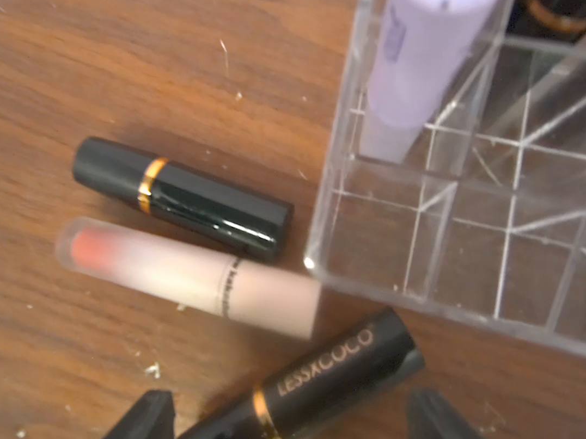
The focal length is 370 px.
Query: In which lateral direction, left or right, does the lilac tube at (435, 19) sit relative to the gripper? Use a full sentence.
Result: Relative to my fingers, the lilac tube at (435, 19) is on my right.
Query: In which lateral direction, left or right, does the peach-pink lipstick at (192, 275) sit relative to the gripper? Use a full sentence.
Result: Relative to my fingers, the peach-pink lipstick at (192, 275) is on my left.
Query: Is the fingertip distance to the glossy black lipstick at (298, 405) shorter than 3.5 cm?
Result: Yes.
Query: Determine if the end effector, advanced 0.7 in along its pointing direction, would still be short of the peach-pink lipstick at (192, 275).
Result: Yes.
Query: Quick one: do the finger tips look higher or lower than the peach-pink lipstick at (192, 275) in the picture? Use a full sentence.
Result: In the picture, the finger tips appear lower than the peach-pink lipstick at (192, 275).
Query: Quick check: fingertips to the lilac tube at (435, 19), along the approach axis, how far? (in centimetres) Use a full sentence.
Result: Measured along the approach axis, the fingertips are short of the lilac tube at (435, 19) by 0.9 cm.
